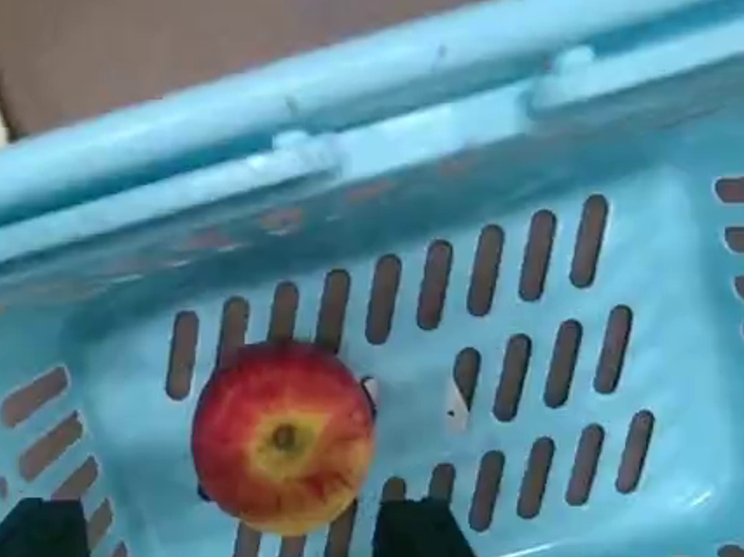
Query: Tell me the distance from the viewpoint to the red apple. Report lengths in inches. Answer in JSON.
Result: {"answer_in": 9.0}
Query: How wide is the red apple, for grasping purposes in inches? Answer in JSON.
Result: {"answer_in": 2.4}
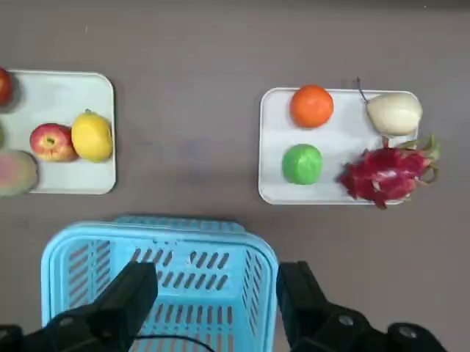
Query: Tell me the distance from the viewpoint to the red apple at (51, 138). Report lengths in inches. Answer in JSON.
Result: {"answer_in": 18.5}
